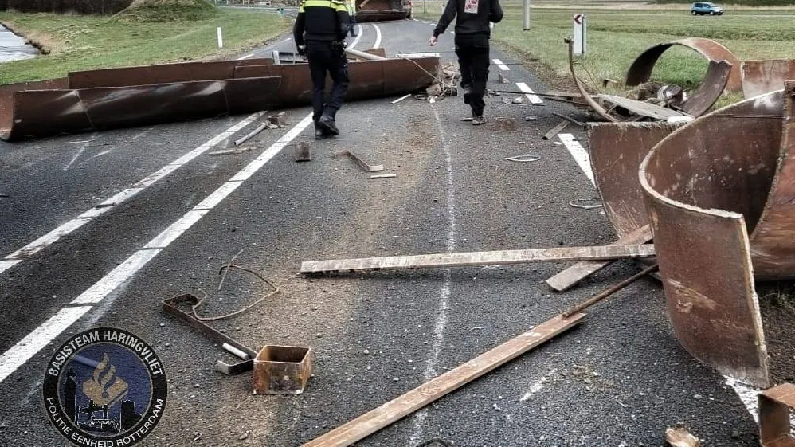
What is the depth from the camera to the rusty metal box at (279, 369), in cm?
319.3
